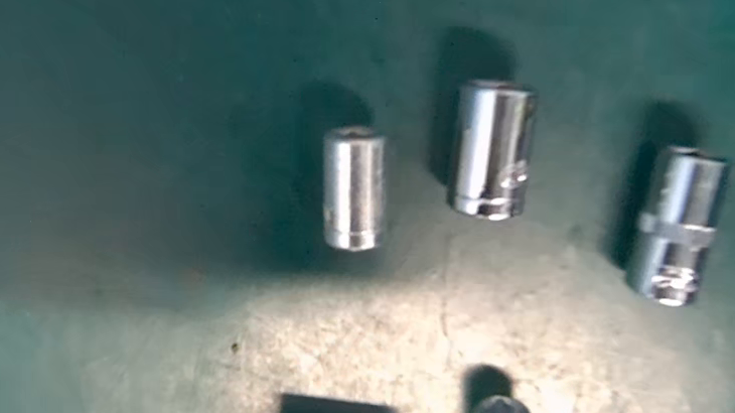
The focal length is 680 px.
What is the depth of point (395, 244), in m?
0.13
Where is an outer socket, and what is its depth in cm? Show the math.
Pixel: (497, 108)
Opposite edges: (485, 219), (499, 81)
Span in pixels = √((499 - 485)² + (219 - 81)²) = 139 px
Real span ≈ 2.2 cm
Depth = focal length × real span / span in pixels = 680 × 2.2 / 139 = 10.8 cm
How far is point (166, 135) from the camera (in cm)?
12.0
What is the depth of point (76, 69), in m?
0.12
